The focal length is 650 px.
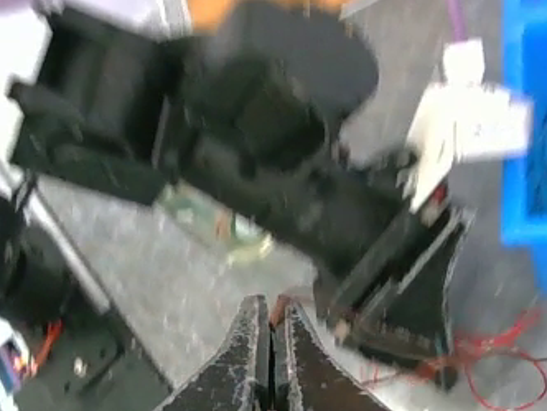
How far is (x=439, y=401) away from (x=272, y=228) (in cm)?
16.9

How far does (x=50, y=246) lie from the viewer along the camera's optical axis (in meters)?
0.617

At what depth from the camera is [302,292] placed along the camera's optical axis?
19.18 inches

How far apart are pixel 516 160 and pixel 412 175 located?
2.36 inches

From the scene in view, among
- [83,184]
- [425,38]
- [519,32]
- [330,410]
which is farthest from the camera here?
[425,38]

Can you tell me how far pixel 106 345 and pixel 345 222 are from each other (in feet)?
0.924

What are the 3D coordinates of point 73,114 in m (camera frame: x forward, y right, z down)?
(0.277, -0.085, -0.038)

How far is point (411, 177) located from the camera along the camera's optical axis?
13.17 inches

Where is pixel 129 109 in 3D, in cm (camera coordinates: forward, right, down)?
(28.3, -6.3, -4.1)

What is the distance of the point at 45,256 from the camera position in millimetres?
602

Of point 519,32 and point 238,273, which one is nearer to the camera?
point 519,32

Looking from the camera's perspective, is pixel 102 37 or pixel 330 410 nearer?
pixel 330 410

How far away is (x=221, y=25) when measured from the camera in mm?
272

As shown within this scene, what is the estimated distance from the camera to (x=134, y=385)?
0.503m

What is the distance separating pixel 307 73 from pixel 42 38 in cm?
12.1

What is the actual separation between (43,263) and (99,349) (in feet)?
0.307

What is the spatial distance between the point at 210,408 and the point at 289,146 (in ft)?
0.699

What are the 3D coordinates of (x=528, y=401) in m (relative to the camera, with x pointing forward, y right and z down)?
(0.385, 0.155, 0.120)

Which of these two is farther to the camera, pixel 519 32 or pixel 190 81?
pixel 519 32

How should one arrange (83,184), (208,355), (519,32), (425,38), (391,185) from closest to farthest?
1. (208,355)
2. (83,184)
3. (391,185)
4. (519,32)
5. (425,38)

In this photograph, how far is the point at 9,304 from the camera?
509 millimetres

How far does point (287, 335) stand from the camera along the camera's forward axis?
11.8 centimetres

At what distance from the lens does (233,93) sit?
0.276 meters
